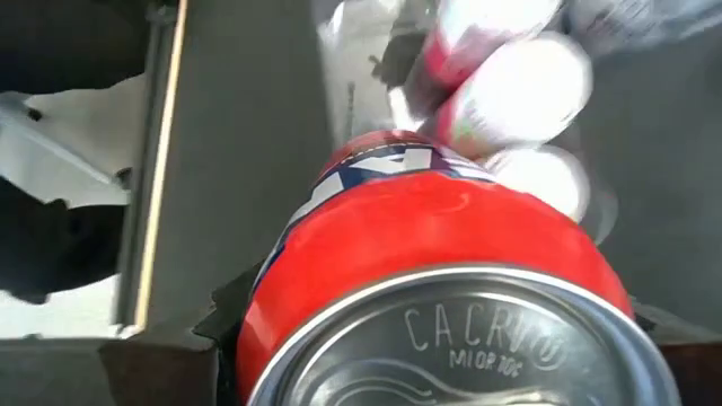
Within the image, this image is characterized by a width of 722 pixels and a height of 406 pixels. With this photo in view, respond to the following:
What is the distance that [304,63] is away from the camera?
332 mm

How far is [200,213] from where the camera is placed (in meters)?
0.33

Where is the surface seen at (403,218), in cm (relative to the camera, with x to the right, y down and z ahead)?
(0.6, 0.2, 6.3)

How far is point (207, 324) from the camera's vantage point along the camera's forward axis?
0.208ft

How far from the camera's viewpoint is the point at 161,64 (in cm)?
31.9

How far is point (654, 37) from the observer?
24.7 cm

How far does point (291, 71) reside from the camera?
33.1 cm

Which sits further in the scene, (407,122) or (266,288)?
(407,122)

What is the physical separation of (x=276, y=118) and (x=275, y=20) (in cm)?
9.0

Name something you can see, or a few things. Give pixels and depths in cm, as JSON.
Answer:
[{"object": "red soda can", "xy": [434, 237], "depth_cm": 5.9}, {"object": "silver lid", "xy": [474, 338], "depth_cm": 5.5}]

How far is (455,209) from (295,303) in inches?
1.24

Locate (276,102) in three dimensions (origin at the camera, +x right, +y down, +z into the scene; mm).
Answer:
(-81, -93, 330)

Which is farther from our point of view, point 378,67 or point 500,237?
point 378,67

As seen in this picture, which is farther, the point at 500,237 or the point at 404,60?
the point at 404,60

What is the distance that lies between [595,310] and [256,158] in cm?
31.1

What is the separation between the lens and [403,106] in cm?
33.6

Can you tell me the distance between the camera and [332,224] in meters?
0.07

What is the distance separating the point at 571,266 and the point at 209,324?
2.42 inches
